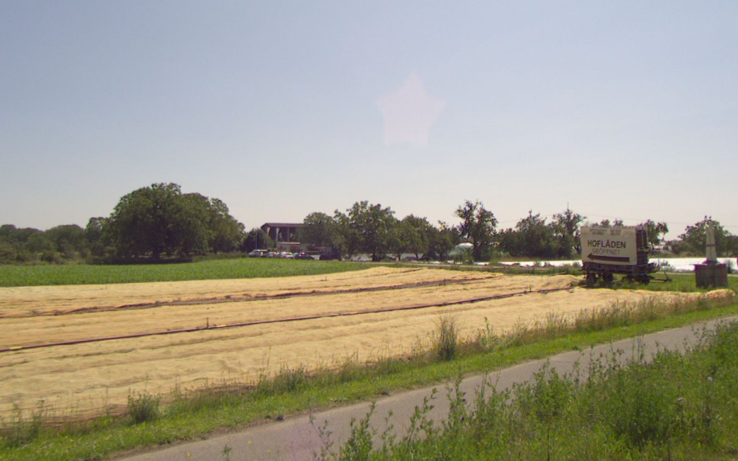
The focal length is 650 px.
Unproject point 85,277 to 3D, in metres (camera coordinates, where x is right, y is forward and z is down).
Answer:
(-25.95, 57.16, 4.14)

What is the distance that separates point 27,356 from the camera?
46.6 feet

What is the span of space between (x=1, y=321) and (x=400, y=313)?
1403 centimetres

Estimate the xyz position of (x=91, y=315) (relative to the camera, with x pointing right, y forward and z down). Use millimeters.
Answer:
(-10492, 23649, 3093)

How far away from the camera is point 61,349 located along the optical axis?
15.2 m

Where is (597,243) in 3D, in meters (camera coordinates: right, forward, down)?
(12.32, 36.56, 0.68)

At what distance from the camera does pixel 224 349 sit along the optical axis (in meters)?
15.4

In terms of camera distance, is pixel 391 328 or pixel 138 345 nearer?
pixel 138 345

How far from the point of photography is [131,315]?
2328cm

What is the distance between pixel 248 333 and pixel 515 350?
8.41 meters

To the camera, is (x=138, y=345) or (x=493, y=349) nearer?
(x=493, y=349)

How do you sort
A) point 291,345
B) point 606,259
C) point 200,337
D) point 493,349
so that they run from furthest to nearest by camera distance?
1. point 606,259
2. point 200,337
3. point 291,345
4. point 493,349

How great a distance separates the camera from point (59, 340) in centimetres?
1696

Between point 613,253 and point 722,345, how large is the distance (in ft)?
95.1

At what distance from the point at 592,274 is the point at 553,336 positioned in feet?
78.3

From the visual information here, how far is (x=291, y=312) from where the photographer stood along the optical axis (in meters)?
23.9

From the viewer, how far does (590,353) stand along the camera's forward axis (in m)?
11.9

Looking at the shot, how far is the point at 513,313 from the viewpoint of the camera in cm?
2205

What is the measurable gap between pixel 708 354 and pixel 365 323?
1279 cm

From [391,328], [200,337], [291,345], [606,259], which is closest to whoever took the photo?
[291,345]

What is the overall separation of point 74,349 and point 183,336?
10.2 ft

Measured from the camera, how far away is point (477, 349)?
12.7 m

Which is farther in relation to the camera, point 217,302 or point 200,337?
point 217,302
